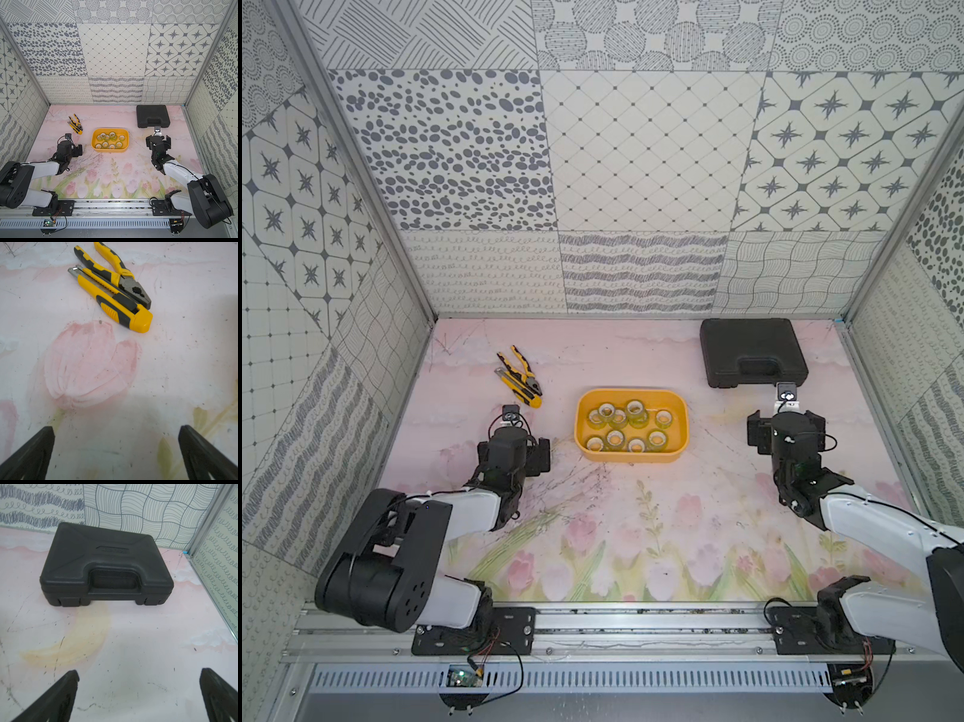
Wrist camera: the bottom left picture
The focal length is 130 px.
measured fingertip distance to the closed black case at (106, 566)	0.209 meters.
